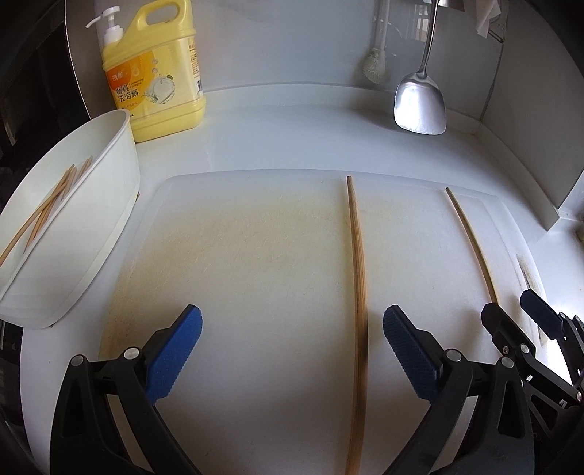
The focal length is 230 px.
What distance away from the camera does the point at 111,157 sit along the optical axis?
11.9 cm

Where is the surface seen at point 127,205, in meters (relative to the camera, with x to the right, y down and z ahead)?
(-0.148, -0.035, 0.160)

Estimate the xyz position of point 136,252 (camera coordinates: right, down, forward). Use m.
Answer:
(-0.118, 0.006, 0.140)

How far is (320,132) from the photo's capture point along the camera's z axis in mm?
252

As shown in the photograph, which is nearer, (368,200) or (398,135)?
(368,200)

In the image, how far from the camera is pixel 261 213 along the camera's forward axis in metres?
0.159

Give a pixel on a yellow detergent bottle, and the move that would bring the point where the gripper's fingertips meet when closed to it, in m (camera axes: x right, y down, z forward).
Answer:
[157,77], offset (-0.173, -0.250, 0.057)

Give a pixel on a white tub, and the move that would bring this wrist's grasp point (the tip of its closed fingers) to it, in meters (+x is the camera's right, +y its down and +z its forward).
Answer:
[110, 205], offset (-0.142, -0.066, -0.001)

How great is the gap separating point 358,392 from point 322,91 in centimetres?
37.7

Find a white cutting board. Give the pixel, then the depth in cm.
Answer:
[256, 256], 13.8 cm

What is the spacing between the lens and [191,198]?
0.559 ft

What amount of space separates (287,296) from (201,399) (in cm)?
7.6

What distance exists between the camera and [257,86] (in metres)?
0.284

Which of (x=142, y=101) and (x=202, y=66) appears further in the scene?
(x=202, y=66)

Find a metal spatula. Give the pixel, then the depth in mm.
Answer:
[420,106], 237 mm

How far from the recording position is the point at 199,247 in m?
0.142

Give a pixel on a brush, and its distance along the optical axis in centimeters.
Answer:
(376, 66), 24.5 centimeters

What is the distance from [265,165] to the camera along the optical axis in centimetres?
20.8

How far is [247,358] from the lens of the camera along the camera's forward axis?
4.06 inches

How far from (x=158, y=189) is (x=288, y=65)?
0.266 metres

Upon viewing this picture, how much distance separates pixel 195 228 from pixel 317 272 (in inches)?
3.60

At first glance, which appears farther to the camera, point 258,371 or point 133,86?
point 133,86
